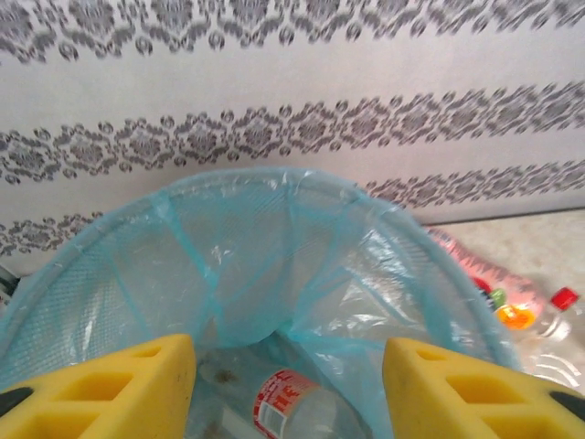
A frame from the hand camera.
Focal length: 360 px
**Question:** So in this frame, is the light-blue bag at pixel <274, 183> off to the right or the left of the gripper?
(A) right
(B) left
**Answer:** B

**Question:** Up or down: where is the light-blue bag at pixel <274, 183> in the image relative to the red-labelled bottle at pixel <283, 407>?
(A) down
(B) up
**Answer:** B

